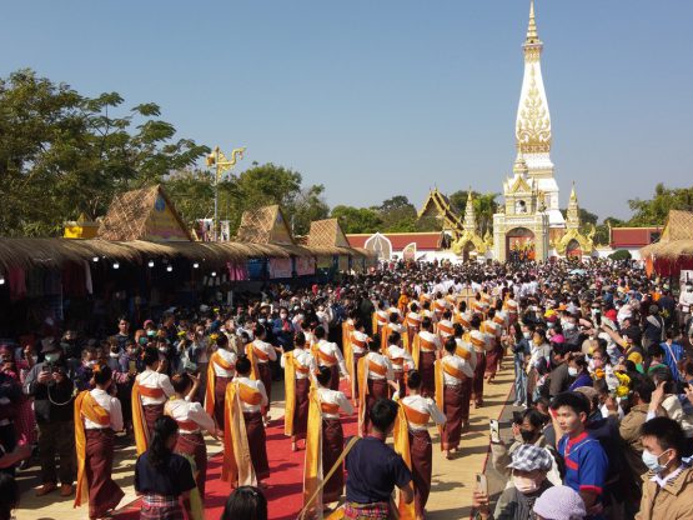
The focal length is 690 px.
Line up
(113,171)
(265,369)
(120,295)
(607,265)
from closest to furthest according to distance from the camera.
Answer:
(265,369), (120,295), (113,171), (607,265)

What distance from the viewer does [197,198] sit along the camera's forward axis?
34358 mm

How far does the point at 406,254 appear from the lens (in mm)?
50668

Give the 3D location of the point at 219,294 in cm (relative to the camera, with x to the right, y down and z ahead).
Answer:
(-381, 103, 2055)

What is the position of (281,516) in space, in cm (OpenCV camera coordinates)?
(-63, 249, 668)

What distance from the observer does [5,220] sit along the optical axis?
16081mm

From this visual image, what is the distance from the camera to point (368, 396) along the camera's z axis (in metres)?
8.78

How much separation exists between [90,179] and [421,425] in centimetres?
1695

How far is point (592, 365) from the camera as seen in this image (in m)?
7.78

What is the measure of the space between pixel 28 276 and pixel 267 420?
5.91 m

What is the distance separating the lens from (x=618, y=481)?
463 centimetres

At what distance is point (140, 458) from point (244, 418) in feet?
8.53

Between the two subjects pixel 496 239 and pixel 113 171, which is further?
pixel 496 239

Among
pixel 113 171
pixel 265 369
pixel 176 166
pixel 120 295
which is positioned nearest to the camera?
pixel 265 369

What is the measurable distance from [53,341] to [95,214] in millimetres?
15381

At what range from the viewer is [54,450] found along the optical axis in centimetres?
740

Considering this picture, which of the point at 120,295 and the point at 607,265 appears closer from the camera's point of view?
the point at 120,295

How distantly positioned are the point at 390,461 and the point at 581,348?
611 cm

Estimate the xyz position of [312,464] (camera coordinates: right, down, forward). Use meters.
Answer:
(-0.33, 2.01, 6.78)

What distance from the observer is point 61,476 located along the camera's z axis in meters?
7.36

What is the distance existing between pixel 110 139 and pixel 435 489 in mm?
22739

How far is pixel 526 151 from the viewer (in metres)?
71.2

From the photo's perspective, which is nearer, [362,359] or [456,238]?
[362,359]
